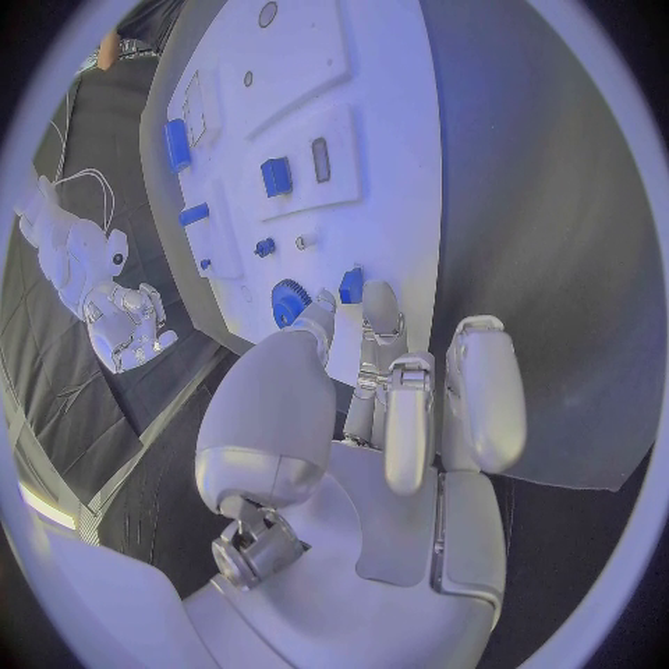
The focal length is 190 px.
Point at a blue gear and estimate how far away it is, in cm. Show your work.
Location: (289, 298)
Endpoints: (273, 315), (301, 287)
Size in the image = √((301 - 273)² + (315 - 287)²) = 40 px
Real size ≈ 4.3 cm
Distance = focal length × real size / size in the image = 190 × 4.3 / 40 = 20.4 cm
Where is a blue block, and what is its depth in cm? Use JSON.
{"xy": [275, 170], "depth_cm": 11.3}
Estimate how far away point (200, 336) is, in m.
1.090
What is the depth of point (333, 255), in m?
0.151
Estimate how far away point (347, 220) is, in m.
0.129
